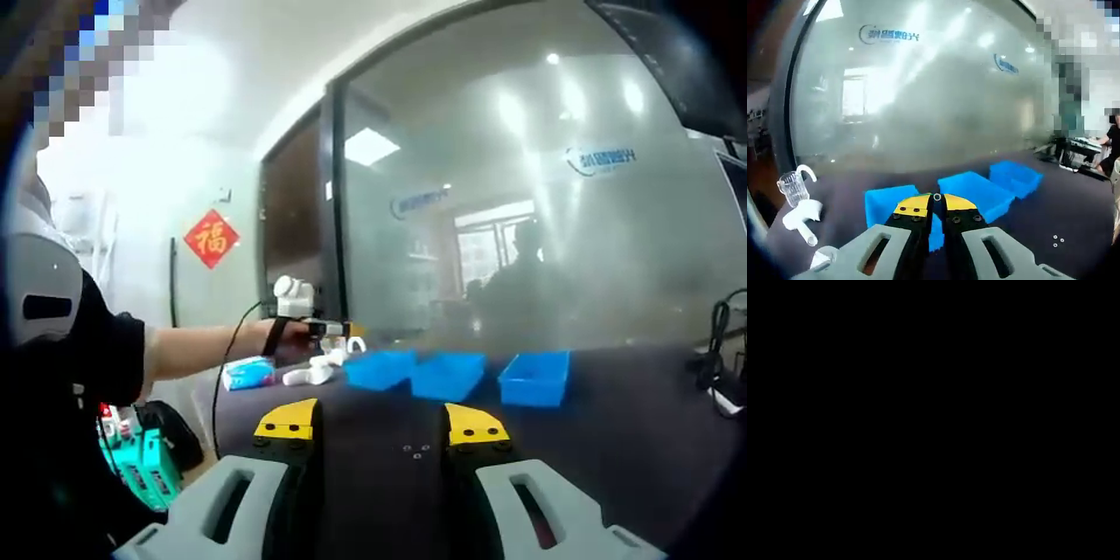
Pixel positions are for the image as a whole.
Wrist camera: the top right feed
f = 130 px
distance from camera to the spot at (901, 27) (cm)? about 36.0 cm
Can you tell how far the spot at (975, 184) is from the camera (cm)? about 35.8 cm
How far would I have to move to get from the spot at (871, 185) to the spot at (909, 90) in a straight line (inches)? about 13.6 in
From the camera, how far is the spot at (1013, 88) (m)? about 0.630 m
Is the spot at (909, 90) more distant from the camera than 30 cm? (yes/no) yes
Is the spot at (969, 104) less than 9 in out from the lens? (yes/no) no
